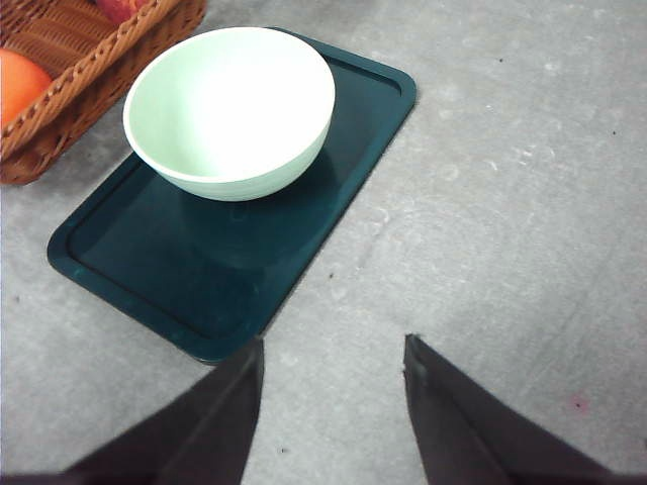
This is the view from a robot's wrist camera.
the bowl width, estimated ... 12.8 cm
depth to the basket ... 32.0 cm
